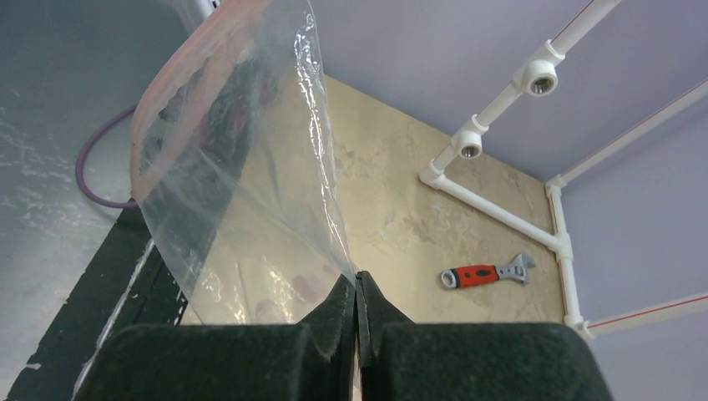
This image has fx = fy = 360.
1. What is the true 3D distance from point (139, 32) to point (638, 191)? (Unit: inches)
39
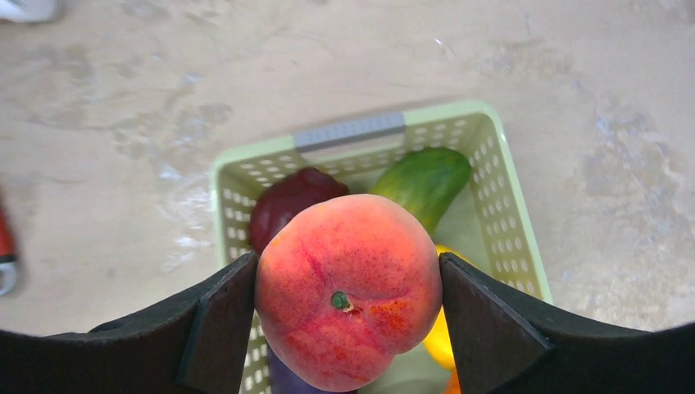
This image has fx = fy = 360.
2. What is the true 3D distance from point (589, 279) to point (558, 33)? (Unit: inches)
9
